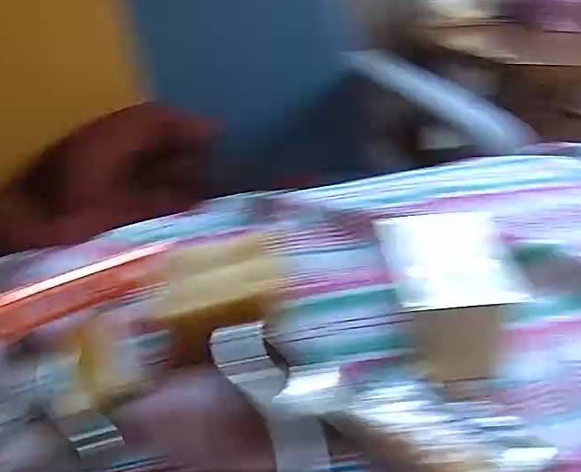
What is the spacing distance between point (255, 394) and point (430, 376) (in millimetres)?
96

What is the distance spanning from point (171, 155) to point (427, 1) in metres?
0.648

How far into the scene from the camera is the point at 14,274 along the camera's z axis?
0.392 meters

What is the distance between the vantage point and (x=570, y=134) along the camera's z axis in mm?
965

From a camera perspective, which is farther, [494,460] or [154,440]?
[154,440]

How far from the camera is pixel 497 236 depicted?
0.374 metres

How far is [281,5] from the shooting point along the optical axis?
0.914m

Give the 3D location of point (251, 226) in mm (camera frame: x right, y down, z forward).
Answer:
(-30, -8, 426)

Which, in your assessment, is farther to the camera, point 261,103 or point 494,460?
point 261,103

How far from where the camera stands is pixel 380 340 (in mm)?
301

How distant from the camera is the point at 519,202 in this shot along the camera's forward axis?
43.2cm

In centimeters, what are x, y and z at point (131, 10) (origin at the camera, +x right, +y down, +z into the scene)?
(-25.6, -39.9, 86.5)

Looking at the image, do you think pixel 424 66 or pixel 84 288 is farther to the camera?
pixel 424 66

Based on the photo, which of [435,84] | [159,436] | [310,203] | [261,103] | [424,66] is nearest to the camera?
[159,436]

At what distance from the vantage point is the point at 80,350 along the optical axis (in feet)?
0.920

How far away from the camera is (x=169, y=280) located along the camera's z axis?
11.48 inches

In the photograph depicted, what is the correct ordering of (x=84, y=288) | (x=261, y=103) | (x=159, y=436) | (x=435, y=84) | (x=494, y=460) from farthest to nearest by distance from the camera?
(x=261, y=103) → (x=435, y=84) → (x=84, y=288) → (x=159, y=436) → (x=494, y=460)

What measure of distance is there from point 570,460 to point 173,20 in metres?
0.879

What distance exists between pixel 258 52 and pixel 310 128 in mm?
163

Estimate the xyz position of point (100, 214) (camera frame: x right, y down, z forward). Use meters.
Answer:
(-0.223, -0.033, 0.633)

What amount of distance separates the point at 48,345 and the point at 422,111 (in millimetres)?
624

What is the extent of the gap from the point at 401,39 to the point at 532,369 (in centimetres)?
106.2

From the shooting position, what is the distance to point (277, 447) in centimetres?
23.2
